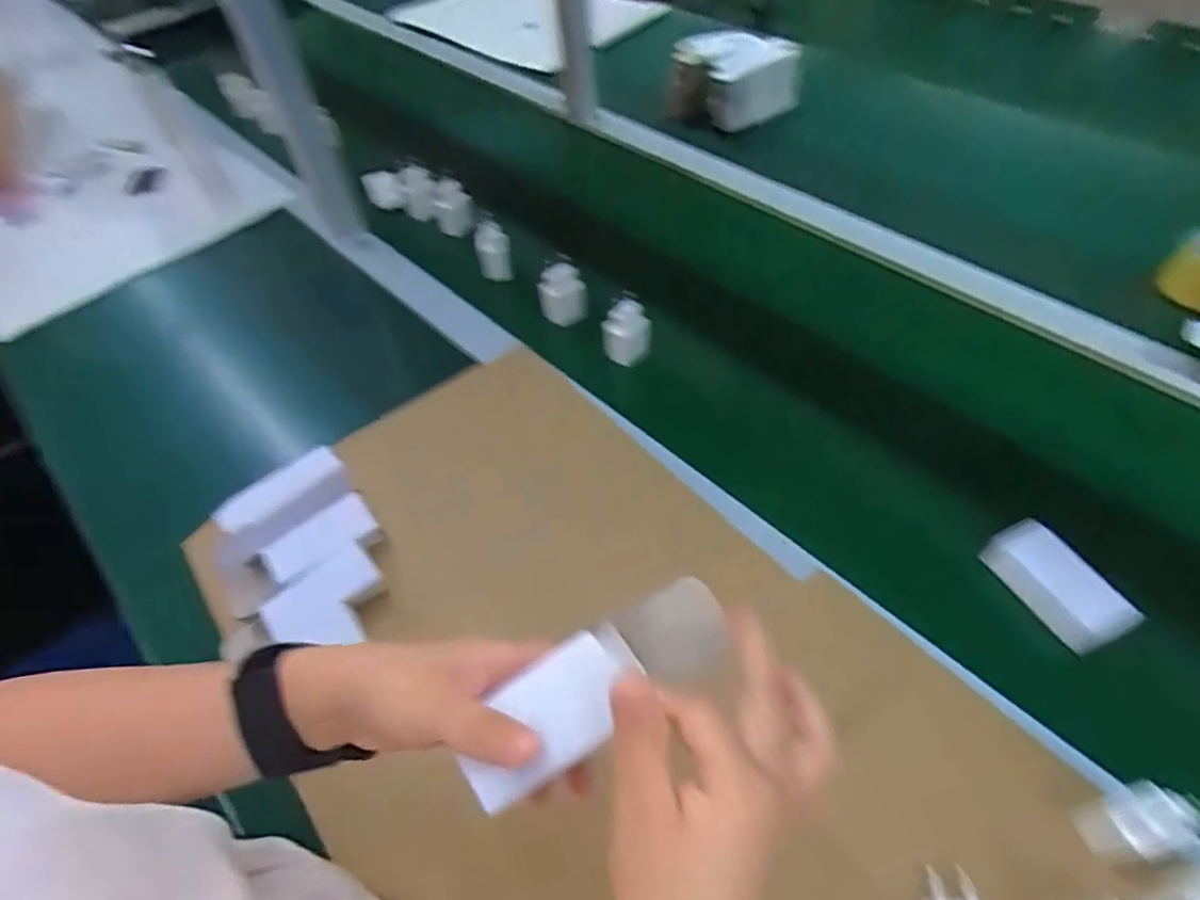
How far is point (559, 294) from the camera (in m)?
0.740
